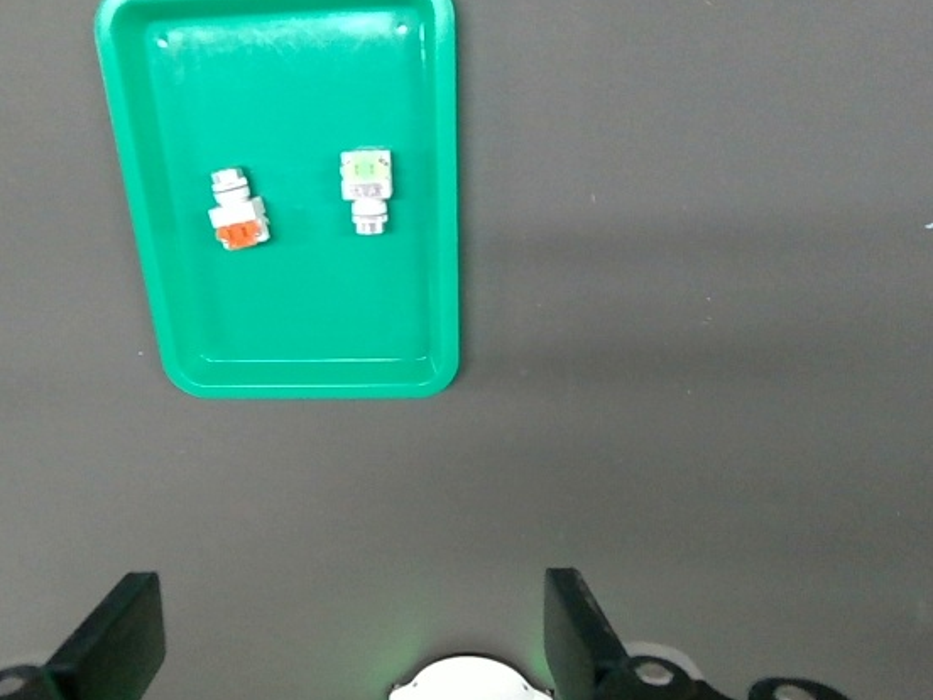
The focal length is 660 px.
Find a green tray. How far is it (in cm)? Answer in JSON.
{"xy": [266, 75], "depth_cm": 50.9}
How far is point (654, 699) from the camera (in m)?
0.098
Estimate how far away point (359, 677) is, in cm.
76.8
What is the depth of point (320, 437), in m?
0.638
